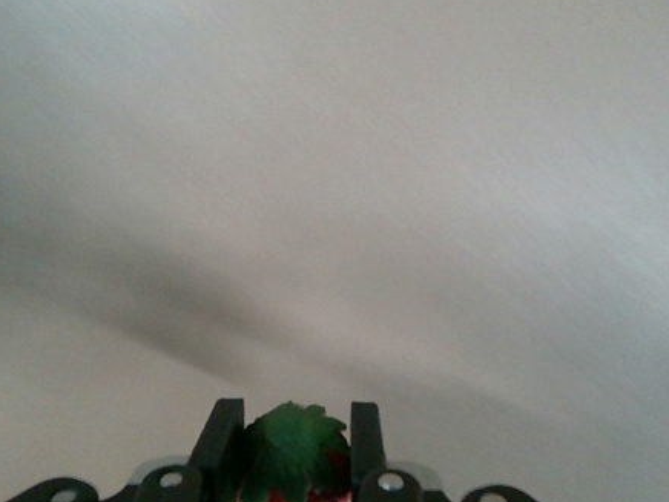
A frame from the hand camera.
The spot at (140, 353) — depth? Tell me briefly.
About 23.3 cm.
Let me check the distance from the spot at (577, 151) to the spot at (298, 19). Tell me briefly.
Best guess: 11.4 cm.
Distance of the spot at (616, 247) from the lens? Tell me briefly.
Around 22.9 cm.
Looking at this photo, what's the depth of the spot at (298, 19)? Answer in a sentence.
The depth is 21.1 cm.
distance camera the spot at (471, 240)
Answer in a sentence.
It's 22.7 cm away.
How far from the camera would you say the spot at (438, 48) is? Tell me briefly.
Estimated at 21.3 cm.
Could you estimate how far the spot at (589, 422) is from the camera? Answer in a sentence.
The spot at (589, 422) sits about 24.2 cm away.
